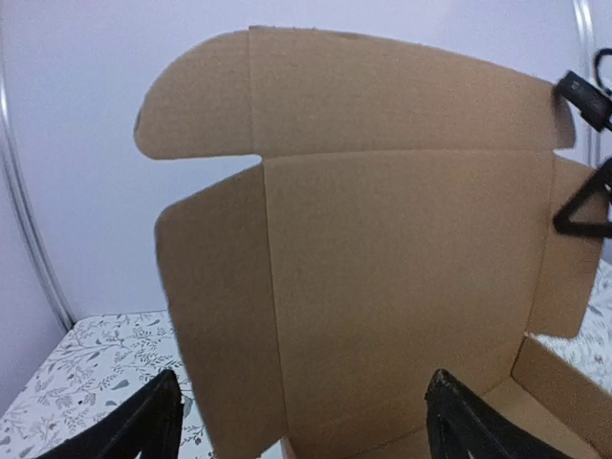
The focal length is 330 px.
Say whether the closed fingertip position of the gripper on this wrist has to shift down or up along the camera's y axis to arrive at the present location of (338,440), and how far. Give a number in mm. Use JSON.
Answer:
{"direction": "down", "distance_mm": 114}

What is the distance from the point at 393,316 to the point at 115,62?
1.844ft

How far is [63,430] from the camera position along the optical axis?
0.988 feet

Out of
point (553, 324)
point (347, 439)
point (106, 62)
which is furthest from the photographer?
point (106, 62)

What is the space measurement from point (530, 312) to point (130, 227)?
2.005ft

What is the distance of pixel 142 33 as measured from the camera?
17.07 inches

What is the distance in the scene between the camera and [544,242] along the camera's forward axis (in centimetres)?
23.6

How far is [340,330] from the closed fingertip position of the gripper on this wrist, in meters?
0.090

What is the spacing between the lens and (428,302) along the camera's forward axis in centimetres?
20.3

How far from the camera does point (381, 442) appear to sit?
0.235 m

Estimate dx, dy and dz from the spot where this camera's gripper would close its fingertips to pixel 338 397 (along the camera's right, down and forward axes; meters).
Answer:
(0.023, 0.063, 0.104)

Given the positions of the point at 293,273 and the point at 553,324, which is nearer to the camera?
the point at 293,273

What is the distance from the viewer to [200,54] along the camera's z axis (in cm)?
11.0

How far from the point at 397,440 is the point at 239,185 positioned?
264mm

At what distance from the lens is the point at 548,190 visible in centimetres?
22.3

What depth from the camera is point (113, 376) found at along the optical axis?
414 mm

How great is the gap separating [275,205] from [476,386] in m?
0.281

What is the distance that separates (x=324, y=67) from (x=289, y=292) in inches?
4.16

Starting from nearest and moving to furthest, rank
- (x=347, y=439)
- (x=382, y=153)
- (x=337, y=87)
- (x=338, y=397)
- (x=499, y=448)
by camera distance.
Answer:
(x=499, y=448) < (x=337, y=87) < (x=382, y=153) < (x=338, y=397) < (x=347, y=439)

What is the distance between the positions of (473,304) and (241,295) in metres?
0.182

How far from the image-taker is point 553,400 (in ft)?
0.749

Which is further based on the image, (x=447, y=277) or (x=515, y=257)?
(x=515, y=257)

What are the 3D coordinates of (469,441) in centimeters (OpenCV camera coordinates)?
(4.3, 5.5, 6.3)

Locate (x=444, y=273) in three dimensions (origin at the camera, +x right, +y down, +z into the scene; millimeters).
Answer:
(94, 32, 202)

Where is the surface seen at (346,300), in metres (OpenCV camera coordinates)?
(0.024, 0.042, 0.175)

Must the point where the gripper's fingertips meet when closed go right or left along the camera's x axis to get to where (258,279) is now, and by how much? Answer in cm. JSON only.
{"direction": "left", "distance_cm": 2.1}
